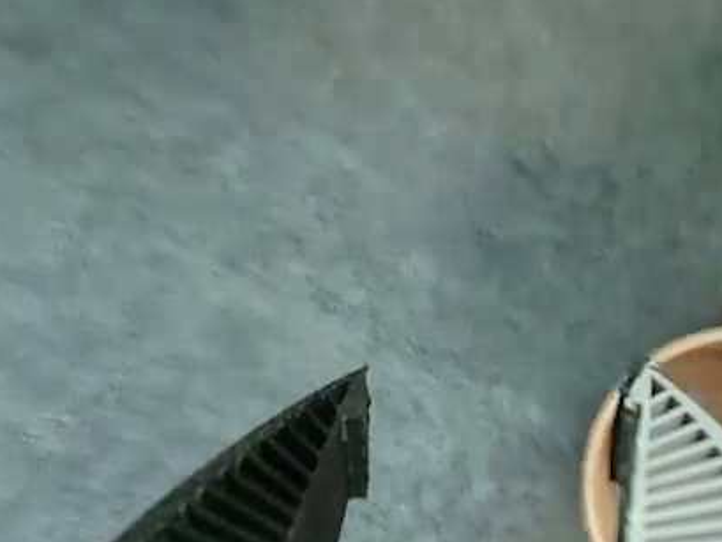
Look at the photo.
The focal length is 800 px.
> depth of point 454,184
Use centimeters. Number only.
28.9
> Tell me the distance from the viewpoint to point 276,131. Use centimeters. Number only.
29.8
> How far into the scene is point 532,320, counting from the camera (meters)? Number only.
0.281
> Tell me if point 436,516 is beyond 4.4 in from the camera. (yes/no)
Yes.
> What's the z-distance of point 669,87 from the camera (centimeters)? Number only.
28.8
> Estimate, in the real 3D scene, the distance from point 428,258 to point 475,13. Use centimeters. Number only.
9.4
